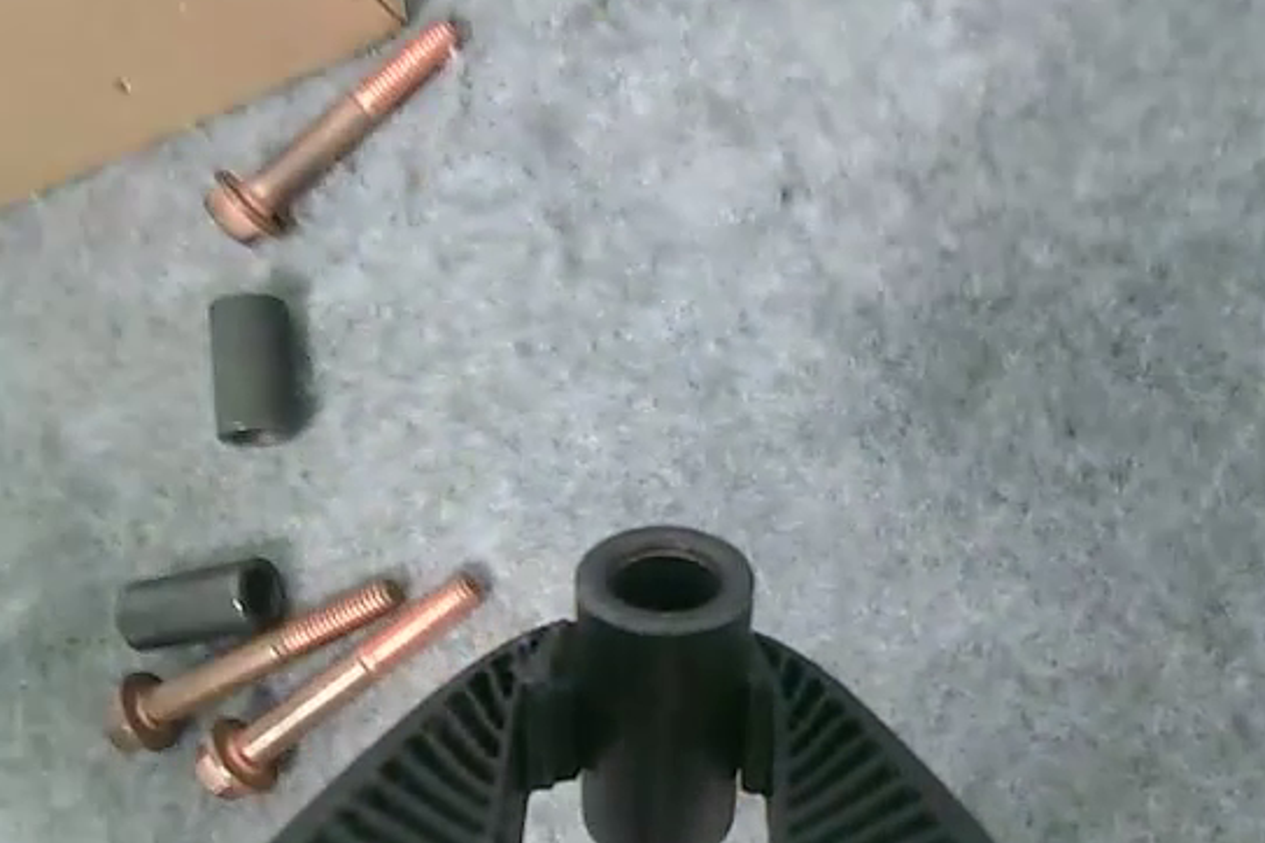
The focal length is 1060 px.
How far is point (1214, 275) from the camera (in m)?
0.213
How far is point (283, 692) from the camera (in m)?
0.252
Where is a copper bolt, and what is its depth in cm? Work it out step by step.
Location: (250, 208)
Edge pixels: (219, 222), (432, 76)
Apparent size = √((432 − 219)² + (222 − 76)²) = 258 px
True size ≈ 6.3 cm
Depth = focal length × true size / apparent size = 1060 × 6.3 / 258 = 25.9 cm
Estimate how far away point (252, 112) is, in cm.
27.6
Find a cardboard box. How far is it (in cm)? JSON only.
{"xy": [101, 38], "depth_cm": 23.8}
